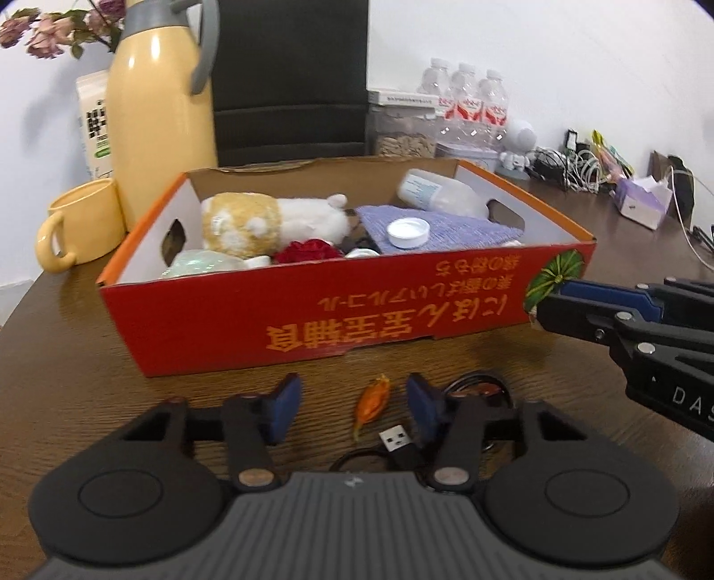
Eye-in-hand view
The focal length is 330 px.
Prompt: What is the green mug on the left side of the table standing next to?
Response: The mug is yellow; it's beside a yellow jug

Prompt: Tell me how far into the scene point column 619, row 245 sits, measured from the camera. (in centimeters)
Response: 38.3 cm

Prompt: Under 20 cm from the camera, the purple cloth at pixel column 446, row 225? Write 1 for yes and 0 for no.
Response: 0

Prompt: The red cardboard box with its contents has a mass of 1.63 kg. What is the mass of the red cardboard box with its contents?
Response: The red cardboard box with its contents has a mass of 1.63 kg.

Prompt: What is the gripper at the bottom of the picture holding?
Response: Nothing, it's empty

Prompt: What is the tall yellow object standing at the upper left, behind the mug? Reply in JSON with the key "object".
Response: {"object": "jug"}

